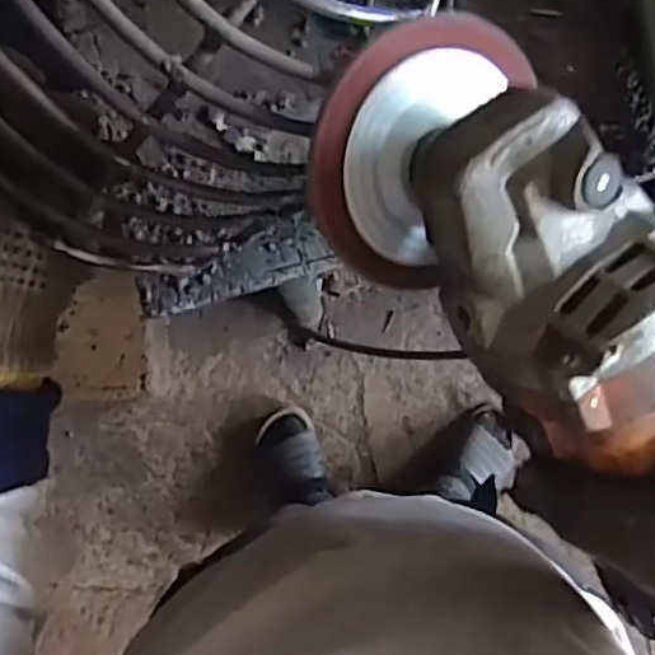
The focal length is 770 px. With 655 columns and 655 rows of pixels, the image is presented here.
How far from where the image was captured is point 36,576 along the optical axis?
4.163 ft

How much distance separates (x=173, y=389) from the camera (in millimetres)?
1317

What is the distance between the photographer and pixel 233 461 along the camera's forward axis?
4.245ft

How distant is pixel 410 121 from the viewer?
0.258 metres

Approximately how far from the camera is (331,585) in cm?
32.0

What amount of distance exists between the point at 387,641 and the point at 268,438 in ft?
3.261

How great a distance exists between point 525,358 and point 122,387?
3.374 feet

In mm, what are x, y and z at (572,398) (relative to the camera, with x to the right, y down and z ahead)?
(72, 21, 216)

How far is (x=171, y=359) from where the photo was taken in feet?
4.305

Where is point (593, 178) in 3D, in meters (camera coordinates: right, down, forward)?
(0.076, -0.042, 0.209)

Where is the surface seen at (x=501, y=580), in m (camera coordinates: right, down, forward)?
(0.077, 0.109, 0.326)

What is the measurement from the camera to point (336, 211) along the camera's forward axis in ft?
0.840

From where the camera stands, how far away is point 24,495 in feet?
1.044

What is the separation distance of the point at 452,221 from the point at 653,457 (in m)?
0.108

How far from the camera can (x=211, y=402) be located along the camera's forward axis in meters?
1.315
